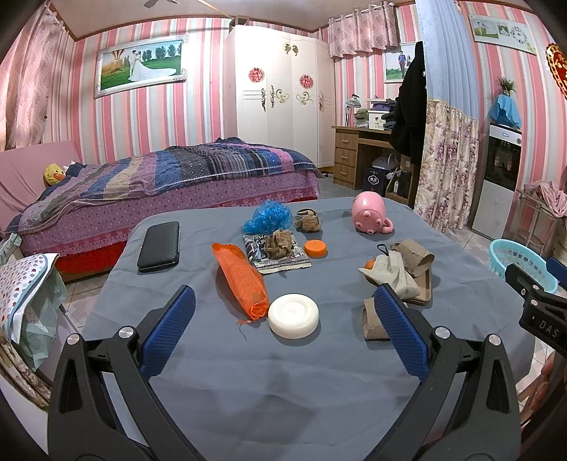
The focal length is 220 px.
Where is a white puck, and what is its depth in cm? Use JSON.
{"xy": [293, 315], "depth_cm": 23.8}
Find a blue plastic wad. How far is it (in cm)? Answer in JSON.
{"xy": [268, 216], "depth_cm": 40.0}
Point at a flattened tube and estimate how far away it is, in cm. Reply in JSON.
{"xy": [370, 319], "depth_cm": 21.5}
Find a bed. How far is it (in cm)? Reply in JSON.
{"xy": [160, 188], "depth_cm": 100.3}
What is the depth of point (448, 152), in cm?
101.2
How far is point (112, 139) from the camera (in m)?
2.089
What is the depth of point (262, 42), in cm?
207.4
